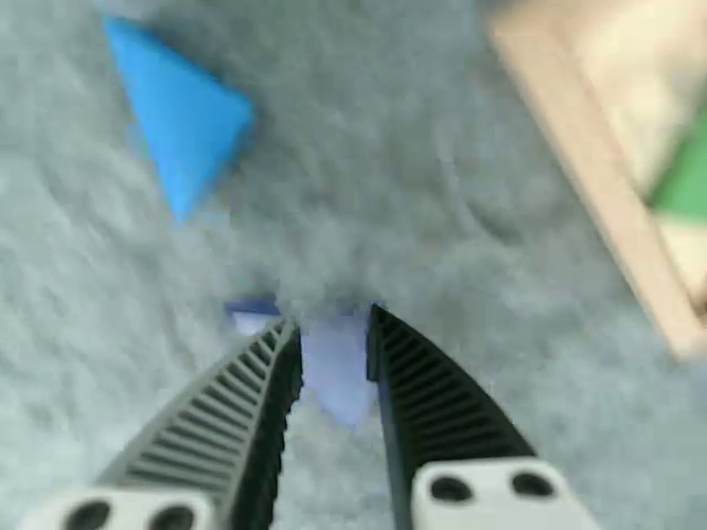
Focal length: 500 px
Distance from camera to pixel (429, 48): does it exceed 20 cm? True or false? false
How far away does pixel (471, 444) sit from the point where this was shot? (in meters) Pixel (471, 444) is at a depth of 0.086 m.
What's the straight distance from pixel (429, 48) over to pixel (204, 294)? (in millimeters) The 3D distance between pixel (429, 48) and pixel (204, 294) comes to 90 mm.
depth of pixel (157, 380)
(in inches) From the viewpoint of this photo, pixel (157, 380) is 6.4 in away.
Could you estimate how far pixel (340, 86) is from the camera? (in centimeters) Seen from the camera, pixel (340, 86) lies at a depth of 11.8 cm.
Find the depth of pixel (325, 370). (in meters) Seen from the camera, pixel (325, 370) lies at a depth of 0.165 m.
